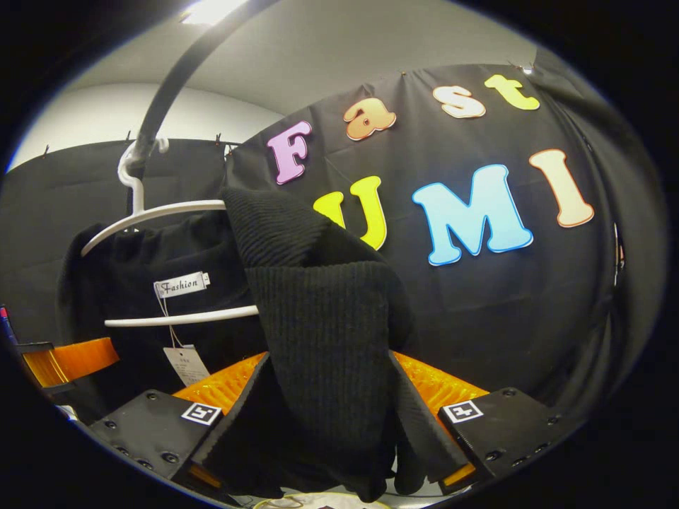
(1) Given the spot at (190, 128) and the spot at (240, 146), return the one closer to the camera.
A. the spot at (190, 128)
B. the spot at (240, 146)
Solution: B
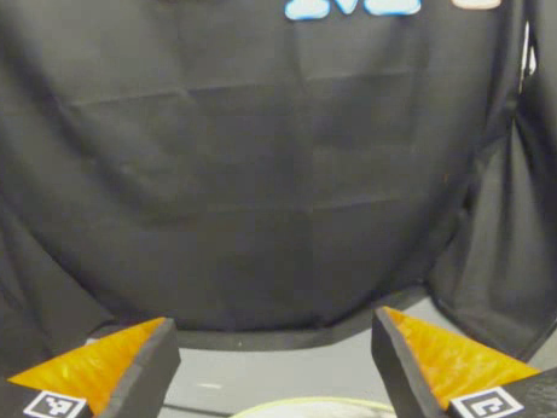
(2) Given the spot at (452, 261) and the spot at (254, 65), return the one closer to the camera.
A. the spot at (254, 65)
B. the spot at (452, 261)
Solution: A
